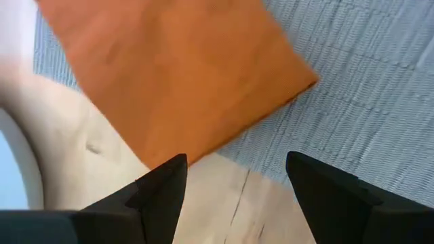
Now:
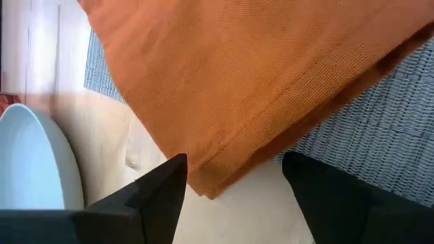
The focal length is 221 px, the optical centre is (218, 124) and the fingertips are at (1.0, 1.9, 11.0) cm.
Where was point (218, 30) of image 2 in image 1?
[176, 55]
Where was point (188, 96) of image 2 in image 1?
[151, 105]
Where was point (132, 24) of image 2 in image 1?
[93, 31]
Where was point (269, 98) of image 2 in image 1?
[215, 117]
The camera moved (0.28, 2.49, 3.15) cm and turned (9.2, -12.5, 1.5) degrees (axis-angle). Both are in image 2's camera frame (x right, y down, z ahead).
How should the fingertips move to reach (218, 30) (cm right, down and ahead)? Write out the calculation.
In image 1: (176, 55)
Lens distortion: small
With the camera's turn undone = (176, 55) rotated by (-9.2, 12.5, -1.5) degrees = (224, 94)
Shift in y = 94 - 30 = 64 px
Pixels from centre = 94 - 124 = -30 px
Depth = (focal length * move down - pixels from centre * move ahead) / shift = (221 * 2.49 - (-30) * 3.15) / 64 = (550.29 - (-94.5)) / 64 = 644.79 / 64 = 10.1 cm
Right of the camera = (x - centre x) * depth / focal length = (218 - 218) * 10.1 / 221 = 0.0 cm
Down from the camera = (y - centre y) * depth / focal length = (30 - 124) * 10.1 / 221 = -4.3 cm
Offset = (right, down, depth) - fingertips = (0.0, -4.3, 10.1) - (1.0, 1.9, 11.0) = (-1.0, -6.2, -0.9) cm
Would closing now pinch that exact spot? no
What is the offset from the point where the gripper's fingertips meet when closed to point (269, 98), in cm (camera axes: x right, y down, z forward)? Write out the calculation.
In image 1: (215, 117)
Lens distortion: small
With the camera's turn undone = (215, 117) rotated by (-9.2, 12.5, -1.5) degrees = (264, 152)
Shift in y = 152 - 98 = 54 px
Pixels from centre = 152 - 124 = 28 px
Depth = (focal length * move down - pixels from centre * move ahead) / shift = (221 * 2.49 - 28 * 3.15) / 54 = (550.29 - 88.2) / 54 = 462.09 / 54 = 8.6 cm
Right of the camera = (x - centre x) * depth / focal length = (269 - 218) * 8.6 / 221 = 2.0 cm
Down from the camera = (y - centre y) * depth / focal length = (98 - 124) * 8.6 / 221 = -1.0 cm
Offset = (right, down, depth) - fingertips = (2.0, -1.0, 8.6) - (1.0, 1.9, 11.0) = (1.0, -2.9, -2.4) cm
Would closing now pinch that exact spot? no
